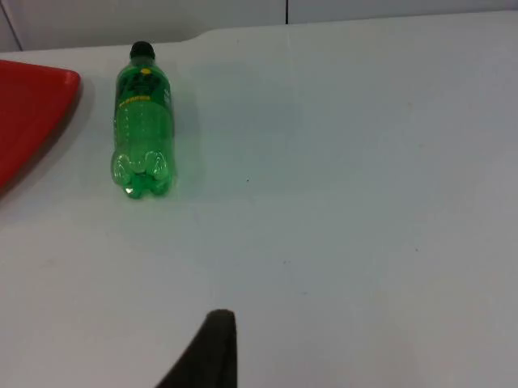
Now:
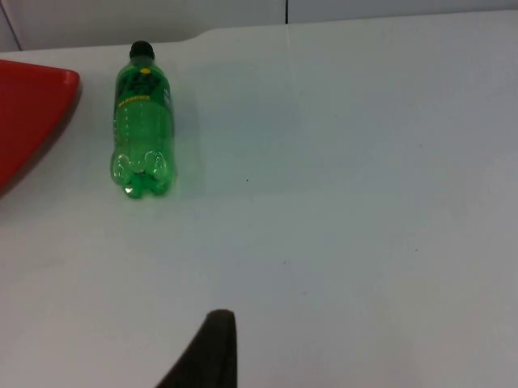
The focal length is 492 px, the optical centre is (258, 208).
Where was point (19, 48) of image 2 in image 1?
[20, 49]
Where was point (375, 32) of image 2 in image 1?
[376, 32]
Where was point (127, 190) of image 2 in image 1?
[127, 190]
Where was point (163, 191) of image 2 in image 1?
[163, 192]
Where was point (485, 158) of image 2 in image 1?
[485, 159]
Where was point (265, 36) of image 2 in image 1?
[265, 36]
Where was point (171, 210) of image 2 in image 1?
[171, 210]
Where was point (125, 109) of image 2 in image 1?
[125, 109]
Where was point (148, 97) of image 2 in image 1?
[148, 97]
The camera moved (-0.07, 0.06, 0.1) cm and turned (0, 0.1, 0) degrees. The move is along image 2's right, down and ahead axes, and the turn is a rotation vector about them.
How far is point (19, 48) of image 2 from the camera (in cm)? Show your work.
In image 1: (20, 49)
Lens distortion: small
Corrected for the turn = (20, 49) rotated by (0, -0.1, 0) degrees = (19, 49)
Parallax in y = 49 - 48 = 1 px, too small to triangulate
Estimated depth: about 73.4 cm
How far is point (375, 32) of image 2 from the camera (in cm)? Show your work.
In image 1: (376, 32)
Lens distortion: small
Corrected for the turn = (376, 32) rotated by (0, -0.1, 0) degrees = (375, 32)
Parallax in x = 375 - 375 = 0 px, too small to triangulate
Estimated depth: about 70.7 cm
